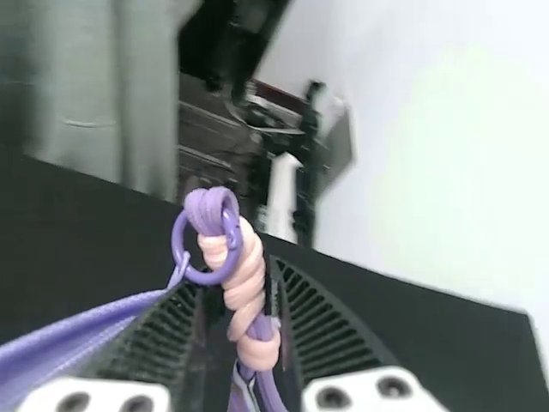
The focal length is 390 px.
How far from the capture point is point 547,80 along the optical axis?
0.563 meters

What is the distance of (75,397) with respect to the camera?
7.3 cm

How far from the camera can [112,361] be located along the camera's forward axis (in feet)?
0.280

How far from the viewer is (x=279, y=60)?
1736 millimetres

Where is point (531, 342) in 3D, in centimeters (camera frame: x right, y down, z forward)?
(27.2, 14.8, 40.5)

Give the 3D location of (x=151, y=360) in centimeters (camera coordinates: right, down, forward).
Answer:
(-2.6, 3.5, 8.6)

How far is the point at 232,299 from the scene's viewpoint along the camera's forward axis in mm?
119

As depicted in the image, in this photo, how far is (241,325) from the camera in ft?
0.401

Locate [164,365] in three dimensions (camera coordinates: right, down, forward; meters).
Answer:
(-0.023, 0.036, 0.085)

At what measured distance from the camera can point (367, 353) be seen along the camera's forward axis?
0.089 meters

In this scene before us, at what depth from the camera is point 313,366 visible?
8.6 cm

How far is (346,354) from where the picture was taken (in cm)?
8.8

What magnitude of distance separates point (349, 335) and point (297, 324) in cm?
1.3
